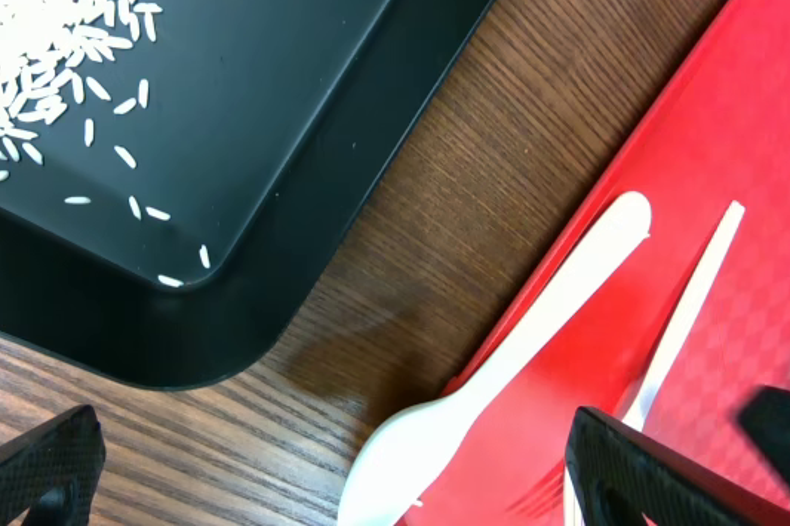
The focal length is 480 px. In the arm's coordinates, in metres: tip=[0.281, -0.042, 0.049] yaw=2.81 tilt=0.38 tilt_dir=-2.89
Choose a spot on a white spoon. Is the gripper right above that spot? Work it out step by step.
White spoon: pixel (408, 451)
Spot straight below the gripper: (274, 319)
Offset right in the picture ~ 0.035 m
Offset up in the picture ~ -0.037 m
Picture right, in the arm's axes = (cos(yaw), sin(yaw)) = (cos(2.81), sin(2.81)) = (-0.946, 0.326)
Picture up, in the arm's axes = (-sin(yaw), cos(yaw)) = (-0.326, -0.946)
Move = offset right * picture right + offset up * picture up = 0.035 * (-0.946, 0.326) + (-0.037) * (-0.326, -0.946) = (-0.021, 0.046) m
Target = tip + move = (0.281, -0.042) + (-0.021, 0.046) = (0.260, 0.004) m
Distance to move = sqrt((-0.021)**2 + 0.046**2) = 0.051 m
Lined up (within 0.02 m)? 0.051 >= 0.02, so no
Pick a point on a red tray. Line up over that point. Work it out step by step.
Red tray: pixel (718, 148)
Spot straight below the gripper: (274, 319)
Offset right in the picture ~ 0.178 m
Offset up in the picture ~ 0.055 m
Picture right, in the arm's axes = (cos(yaw), sin(yaw)) = (cos(2.81), sin(2.81)) = (-0.946, 0.326)
Picture up, in the arm's axes = (-sin(yaw), cos(yaw)) = (-0.326, -0.946)
Move = offset right * picture right + offset up * picture up = 0.178 * (-0.946, 0.326) + 0.055 * (-0.326, -0.946) = (-0.186, 0.006) m
Target = tip + move = (0.281, -0.042) + (-0.186, 0.006) = (0.095, -0.036) m
Distance to move = sqrt((-0.186)**2 + 0.006**2) = 0.186 m
Lined up before the move (within 0.02 m)? 0.186 >= 0.02, so no
